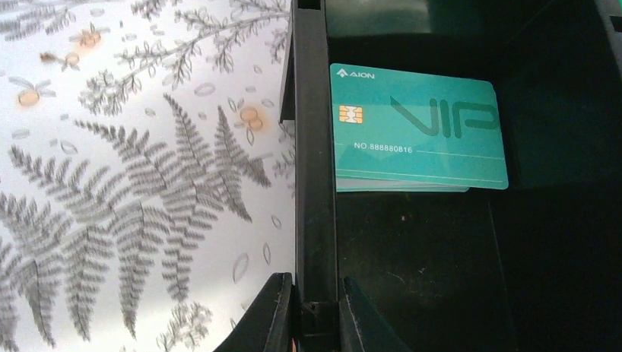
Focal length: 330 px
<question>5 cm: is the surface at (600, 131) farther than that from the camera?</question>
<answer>Yes.</answer>
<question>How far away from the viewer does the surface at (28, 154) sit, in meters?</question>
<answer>0.150 m.</answer>
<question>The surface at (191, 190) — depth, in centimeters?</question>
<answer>15.6 cm.</answer>
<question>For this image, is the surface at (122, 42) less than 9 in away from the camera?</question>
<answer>Yes.</answer>
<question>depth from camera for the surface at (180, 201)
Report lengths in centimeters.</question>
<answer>15.4 cm.</answer>
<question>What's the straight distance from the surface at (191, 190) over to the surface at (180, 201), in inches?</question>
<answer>0.3 in.</answer>
